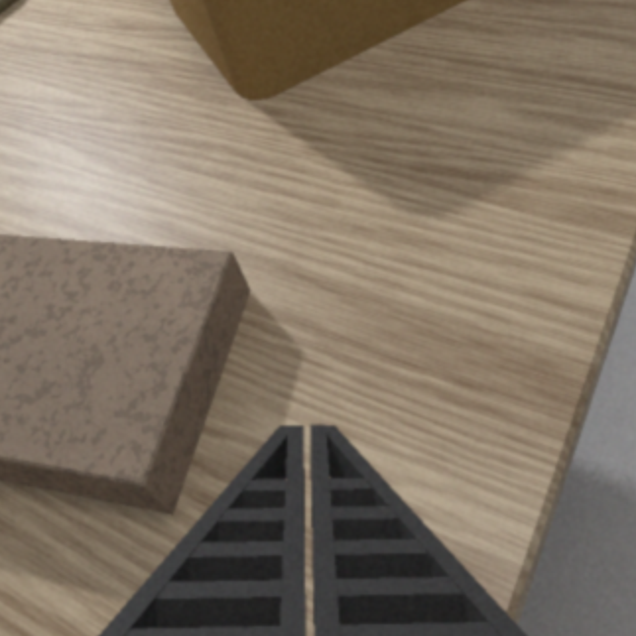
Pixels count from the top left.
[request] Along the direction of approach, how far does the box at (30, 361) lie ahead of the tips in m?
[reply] approx. 0.109 metres
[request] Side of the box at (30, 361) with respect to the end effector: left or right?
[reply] left
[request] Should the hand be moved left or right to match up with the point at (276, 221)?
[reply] left
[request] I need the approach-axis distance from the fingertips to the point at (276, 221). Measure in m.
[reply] approx. 0.165 metres
